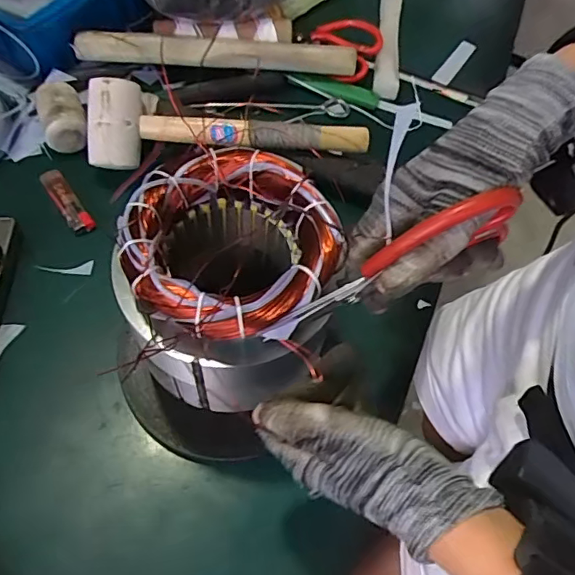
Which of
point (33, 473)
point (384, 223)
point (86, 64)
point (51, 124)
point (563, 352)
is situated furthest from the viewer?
point (86, 64)

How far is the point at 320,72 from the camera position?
0.643 metres

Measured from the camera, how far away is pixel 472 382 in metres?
0.514

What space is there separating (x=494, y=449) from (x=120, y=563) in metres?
0.313

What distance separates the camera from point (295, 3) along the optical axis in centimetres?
70.2

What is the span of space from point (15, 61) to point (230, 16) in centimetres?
25.9

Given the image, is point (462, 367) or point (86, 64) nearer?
point (462, 367)

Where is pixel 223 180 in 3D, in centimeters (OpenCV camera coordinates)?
(-4.4, -7.4, 35.8)

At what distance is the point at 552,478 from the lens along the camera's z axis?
0.897ft

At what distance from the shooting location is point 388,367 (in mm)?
487

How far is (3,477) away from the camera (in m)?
0.408

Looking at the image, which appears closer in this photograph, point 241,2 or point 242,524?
point 242,524

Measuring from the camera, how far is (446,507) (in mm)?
236

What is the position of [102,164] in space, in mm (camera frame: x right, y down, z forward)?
(-192, -127, 537)

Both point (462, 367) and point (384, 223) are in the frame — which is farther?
point (462, 367)

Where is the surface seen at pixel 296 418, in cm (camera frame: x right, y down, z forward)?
(0.5, 7.0, 27.9)

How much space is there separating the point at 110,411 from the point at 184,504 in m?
0.100

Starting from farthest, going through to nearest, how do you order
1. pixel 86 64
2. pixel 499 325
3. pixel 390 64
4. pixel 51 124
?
pixel 390 64 > pixel 86 64 > pixel 51 124 > pixel 499 325

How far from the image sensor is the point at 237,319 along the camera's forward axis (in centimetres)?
29.8

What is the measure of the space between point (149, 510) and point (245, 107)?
0.448 m

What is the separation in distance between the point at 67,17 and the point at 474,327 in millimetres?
567

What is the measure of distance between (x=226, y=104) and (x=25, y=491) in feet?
1.489

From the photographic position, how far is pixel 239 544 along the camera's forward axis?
413 millimetres
